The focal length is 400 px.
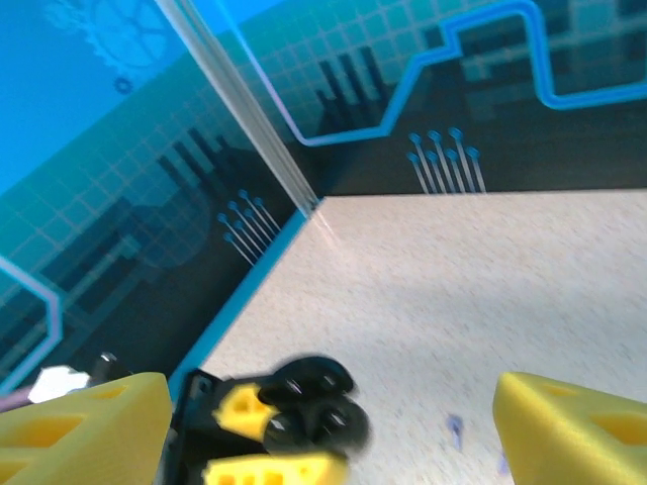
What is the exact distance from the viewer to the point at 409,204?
77.0 centimetres

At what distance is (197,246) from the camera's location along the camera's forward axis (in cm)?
79.7

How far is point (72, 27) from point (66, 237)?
0.332 meters

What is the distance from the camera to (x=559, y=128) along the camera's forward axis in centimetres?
54.4

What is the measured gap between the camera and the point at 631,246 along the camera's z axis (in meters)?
0.494

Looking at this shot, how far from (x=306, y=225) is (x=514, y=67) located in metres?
0.514

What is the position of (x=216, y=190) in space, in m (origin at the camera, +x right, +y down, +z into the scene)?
(-0.224, -0.116, 0.819)

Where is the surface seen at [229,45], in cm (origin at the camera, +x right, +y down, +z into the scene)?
(-18.3, -38.6, 75.5)

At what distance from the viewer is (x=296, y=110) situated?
2.599 feet

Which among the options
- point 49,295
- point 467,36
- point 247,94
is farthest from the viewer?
point 247,94

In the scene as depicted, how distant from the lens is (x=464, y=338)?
0.514 meters

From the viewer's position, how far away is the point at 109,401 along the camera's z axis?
0.248 feet

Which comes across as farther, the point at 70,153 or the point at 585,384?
the point at 70,153

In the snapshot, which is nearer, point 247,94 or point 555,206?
point 555,206

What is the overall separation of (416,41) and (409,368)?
1.495ft

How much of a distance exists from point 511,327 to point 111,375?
1.503ft

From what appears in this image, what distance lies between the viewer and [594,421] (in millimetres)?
68

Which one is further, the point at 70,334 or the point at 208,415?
the point at 70,334

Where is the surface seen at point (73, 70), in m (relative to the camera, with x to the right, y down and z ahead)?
(-0.399, -0.280, 0.620)

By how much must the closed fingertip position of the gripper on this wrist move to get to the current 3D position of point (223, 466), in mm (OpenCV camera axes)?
(-48, 66, 86)

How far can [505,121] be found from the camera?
578 mm

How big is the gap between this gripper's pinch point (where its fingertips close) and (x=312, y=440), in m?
0.090

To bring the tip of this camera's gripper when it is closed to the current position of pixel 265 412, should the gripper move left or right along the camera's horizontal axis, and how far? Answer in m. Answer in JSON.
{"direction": "left", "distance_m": 0.030}

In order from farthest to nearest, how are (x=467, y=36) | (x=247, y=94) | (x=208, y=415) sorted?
(x=247, y=94)
(x=467, y=36)
(x=208, y=415)

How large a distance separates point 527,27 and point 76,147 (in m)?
0.674

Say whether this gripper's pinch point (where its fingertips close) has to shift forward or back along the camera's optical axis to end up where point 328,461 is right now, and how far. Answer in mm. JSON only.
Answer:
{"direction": "forward", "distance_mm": 75}

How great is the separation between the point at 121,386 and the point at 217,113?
80.7 centimetres
